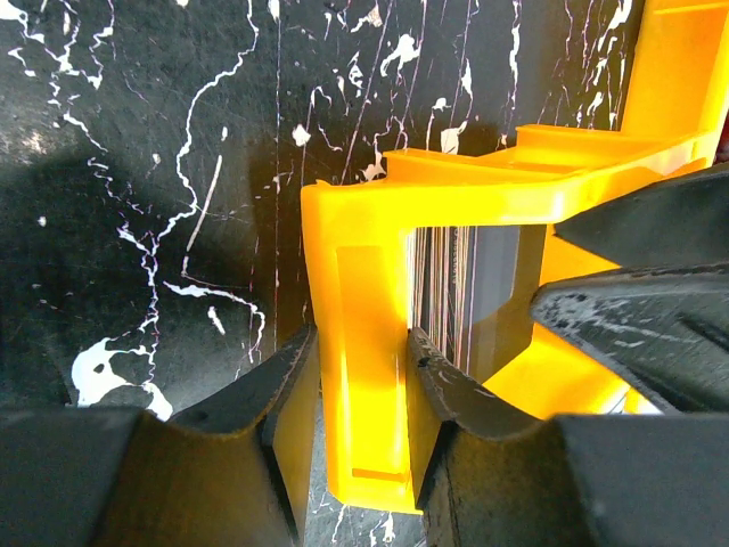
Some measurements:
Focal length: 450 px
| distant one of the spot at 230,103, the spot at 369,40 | the spot at 369,40 |
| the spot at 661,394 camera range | 118 mm |
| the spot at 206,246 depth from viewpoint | 131 mm |
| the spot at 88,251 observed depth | 110 mm |
